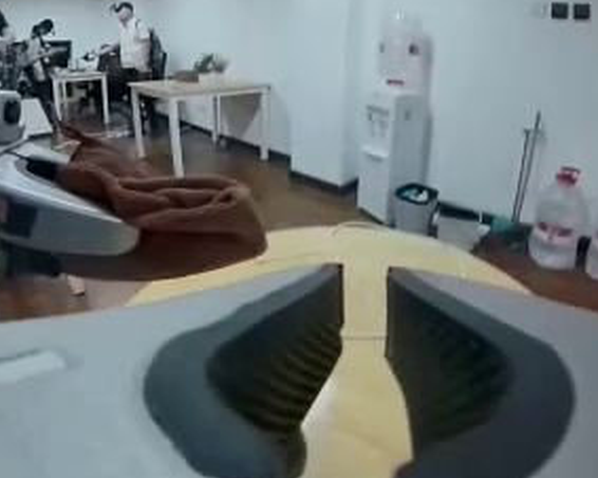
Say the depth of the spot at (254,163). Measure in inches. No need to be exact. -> I'd say 113 in.
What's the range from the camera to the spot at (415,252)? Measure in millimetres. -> About 531 mm.
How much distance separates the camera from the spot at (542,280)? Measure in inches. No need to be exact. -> 55 in from the camera.
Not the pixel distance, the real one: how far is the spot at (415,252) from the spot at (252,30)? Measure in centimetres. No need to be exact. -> 275 cm or so.
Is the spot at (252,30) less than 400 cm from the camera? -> Yes.
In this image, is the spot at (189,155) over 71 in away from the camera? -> Yes.
